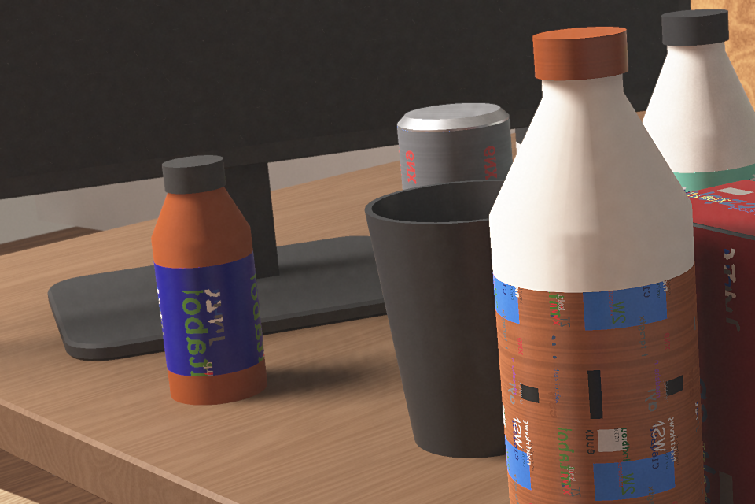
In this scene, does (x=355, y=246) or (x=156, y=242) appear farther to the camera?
(x=355, y=246)

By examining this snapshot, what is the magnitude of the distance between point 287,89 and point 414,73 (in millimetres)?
79

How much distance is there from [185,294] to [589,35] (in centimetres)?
32.3

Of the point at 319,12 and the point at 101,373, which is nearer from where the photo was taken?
the point at 101,373

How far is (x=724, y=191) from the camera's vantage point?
0.594 m

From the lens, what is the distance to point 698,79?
723 mm

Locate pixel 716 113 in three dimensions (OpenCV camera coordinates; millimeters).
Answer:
(153, -63, 721)

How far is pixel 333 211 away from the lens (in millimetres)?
1200

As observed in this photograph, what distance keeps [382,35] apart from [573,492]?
1.611 ft

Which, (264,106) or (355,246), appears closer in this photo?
(264,106)

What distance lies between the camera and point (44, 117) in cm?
91.5

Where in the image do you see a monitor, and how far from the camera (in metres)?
(255, 111), 0.948 metres

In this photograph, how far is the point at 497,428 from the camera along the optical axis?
0.680 metres

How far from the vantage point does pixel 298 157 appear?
96.2 cm

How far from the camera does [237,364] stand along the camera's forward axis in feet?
2.571

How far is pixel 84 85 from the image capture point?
0.918 meters

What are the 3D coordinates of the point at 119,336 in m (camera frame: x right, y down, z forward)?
(-0.142, 0.047, 0.882)

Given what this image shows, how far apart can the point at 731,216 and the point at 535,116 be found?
0.085 m
